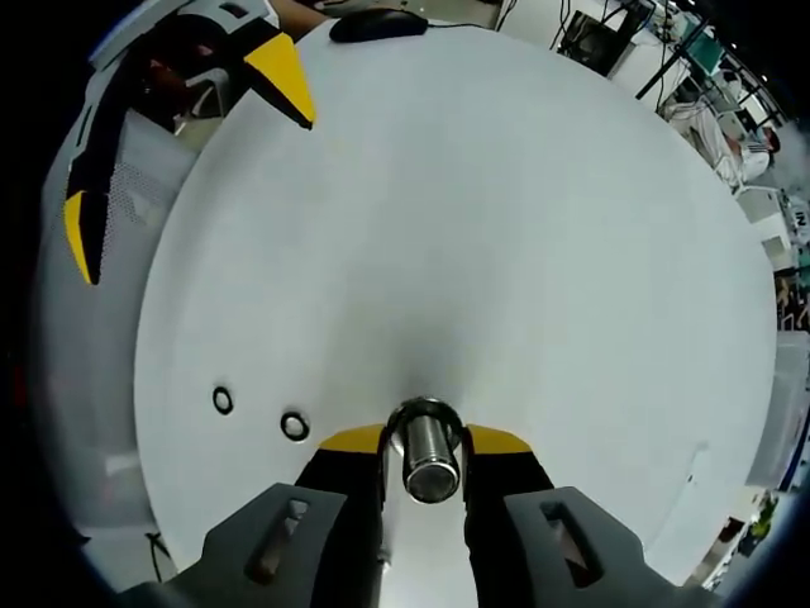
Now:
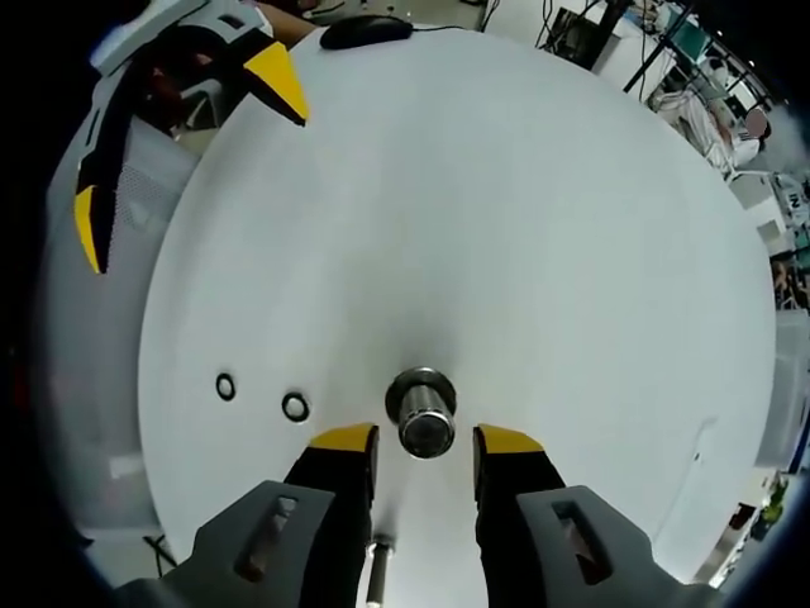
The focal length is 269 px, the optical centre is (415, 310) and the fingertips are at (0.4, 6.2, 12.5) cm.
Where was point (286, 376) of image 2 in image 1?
[284, 393]
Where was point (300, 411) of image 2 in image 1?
[299, 430]
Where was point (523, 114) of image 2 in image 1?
[538, 120]
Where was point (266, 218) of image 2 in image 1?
[266, 225]
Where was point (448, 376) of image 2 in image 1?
[452, 405]
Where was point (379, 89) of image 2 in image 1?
[390, 86]
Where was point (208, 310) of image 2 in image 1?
[204, 319]
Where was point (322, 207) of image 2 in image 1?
[325, 215]
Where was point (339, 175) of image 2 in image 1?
[345, 181]
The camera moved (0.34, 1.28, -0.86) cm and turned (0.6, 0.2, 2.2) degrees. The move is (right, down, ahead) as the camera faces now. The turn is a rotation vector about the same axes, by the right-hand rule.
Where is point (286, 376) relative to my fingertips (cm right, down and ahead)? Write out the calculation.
Match in image 1: (284, 393)
Lens distortion: too large to triangulate
Estimated depth ≈ 14.3 cm
Right of the camera ≈ -7.6 cm
Down from the camera ≈ 4.0 cm
From the fingertips = (right, down, depth) - fingertips = (-7.6, 4.0, 14.3) - (0.4, 6.2, 12.5) = (-8.0, -2.2, 1.8) cm
Is that point where the fingertips would close? no
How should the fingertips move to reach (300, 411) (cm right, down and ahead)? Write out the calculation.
Match in image 1: (299, 430)
Lens distortion: too large to triangulate
Estimated depth ≈ 14.0 cm
Right of the camera ≈ -6.7 cm
Down from the camera ≈ 6.0 cm
From the fingertips = (right, down, depth) - fingertips = (-6.7, 6.0, 14.0) - (0.4, 6.2, 12.5) = (-7.1, -0.2, 1.5) cm
Is that point where the fingertips would close? no
